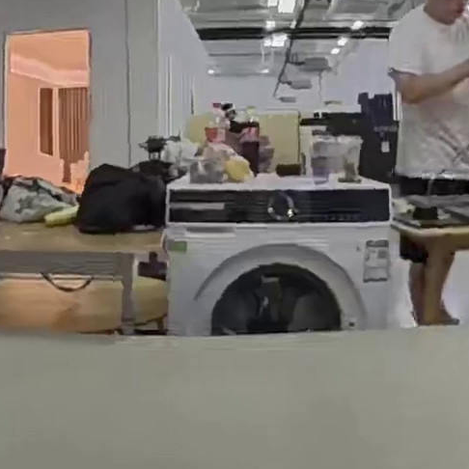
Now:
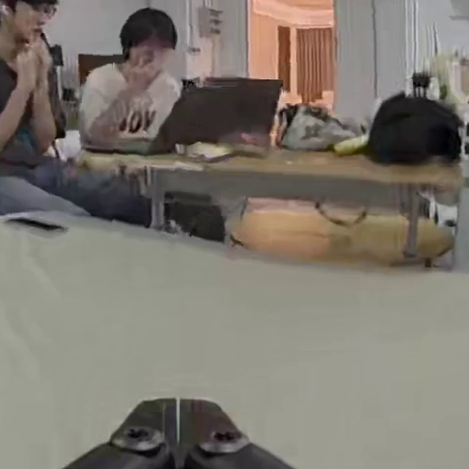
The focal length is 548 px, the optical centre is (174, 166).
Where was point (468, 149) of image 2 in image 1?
[172, 215]
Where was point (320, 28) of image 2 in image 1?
[79, 88]
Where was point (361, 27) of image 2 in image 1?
[115, 88]
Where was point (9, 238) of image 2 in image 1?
out of view
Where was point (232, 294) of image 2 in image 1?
out of view
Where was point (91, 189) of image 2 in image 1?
out of view
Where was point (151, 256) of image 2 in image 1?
out of view
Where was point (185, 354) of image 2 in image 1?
out of view
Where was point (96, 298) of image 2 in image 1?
out of view
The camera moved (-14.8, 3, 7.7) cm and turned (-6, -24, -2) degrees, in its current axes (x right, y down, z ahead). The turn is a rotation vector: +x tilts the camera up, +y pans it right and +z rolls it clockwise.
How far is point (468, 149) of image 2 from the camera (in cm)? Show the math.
Match in image 1: (172, 215)
Lens distortion: too large to triangulate
Depth ~ 121.0 cm
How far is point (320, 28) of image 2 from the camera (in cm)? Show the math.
Match in image 1: (79, 88)
Lens distortion: too large to triangulate
Depth ~ 658.1 cm
